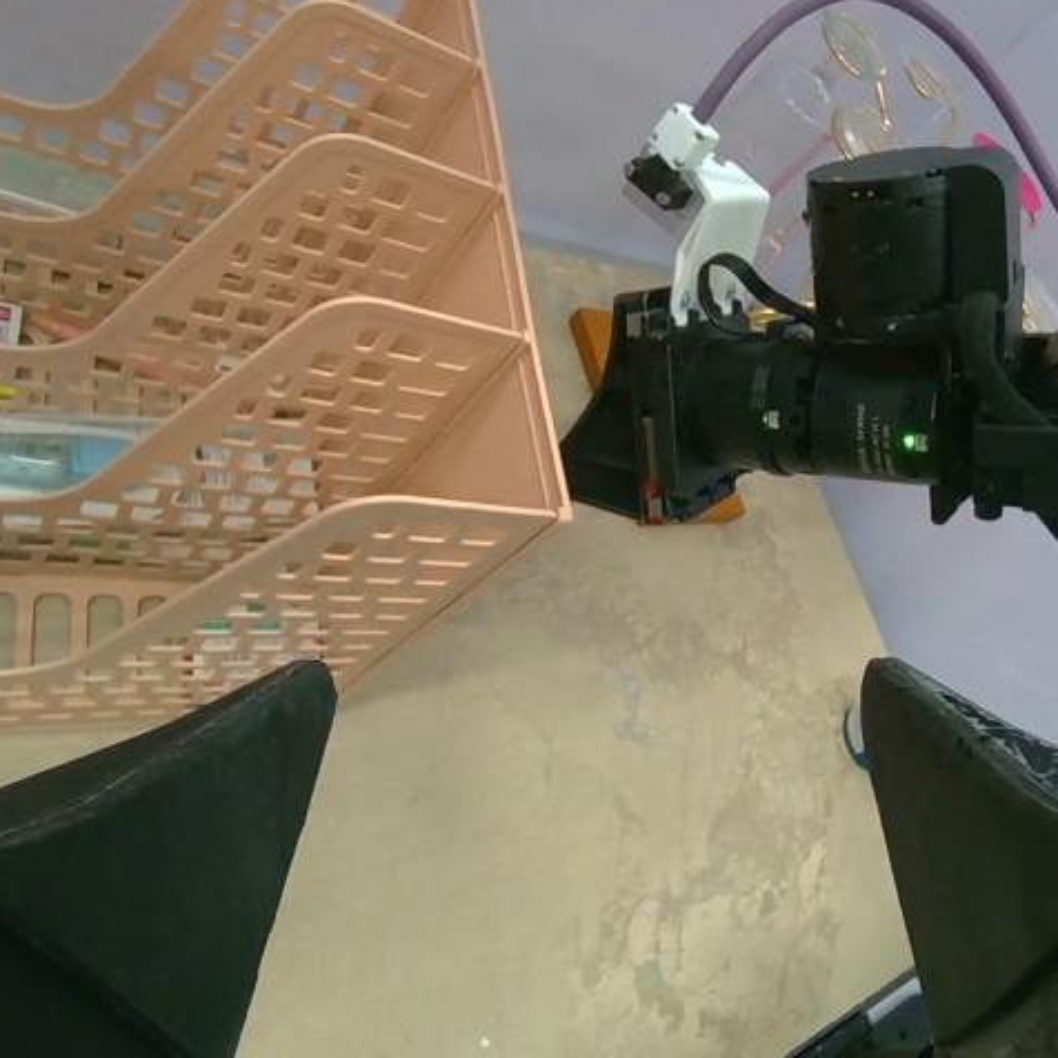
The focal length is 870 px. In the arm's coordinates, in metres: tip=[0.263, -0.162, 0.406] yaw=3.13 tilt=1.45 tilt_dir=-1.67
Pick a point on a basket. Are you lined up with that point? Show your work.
Basket: pixel (327, 356)
Spot straight below the gripper: (144, 954)
Gap right in the image ~ -0.030 m (measured in the arm's xy plane; from this camera angle, the point appears right of the landing spot)
Gap up in the image ~ 0.186 m
Image right, in the arm's axes = (cos(yaw), sin(yaw)) = (cos(3.13), sin(3.13)) = (-1.000, 0.012)
Image up, in the arm's axes = (-sin(yaw), cos(yaw)) = (-0.012, -1.000)
Move = gap right * image right + gap up * image up = -0.030 * (-1.000, 0.012) + 0.186 * (-0.012, -1.000) = (0.028, -0.186) m
Goal = tip + move = (0.263, -0.162) + (0.028, -0.186) = (0.291, -0.348) m
Distance to move = sqrt(0.028**2 + (-0.186)**2) = 0.188 m
Lined up (within 0.02 m)? 0.188 >= 0.02, so no
